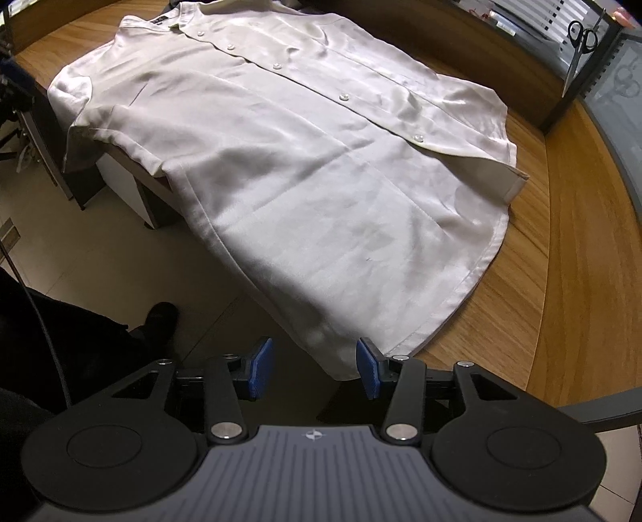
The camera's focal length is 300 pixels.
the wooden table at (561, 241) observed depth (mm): 260
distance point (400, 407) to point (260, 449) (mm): 34
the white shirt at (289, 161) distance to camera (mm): 239
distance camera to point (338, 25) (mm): 402
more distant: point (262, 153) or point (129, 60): point (129, 60)
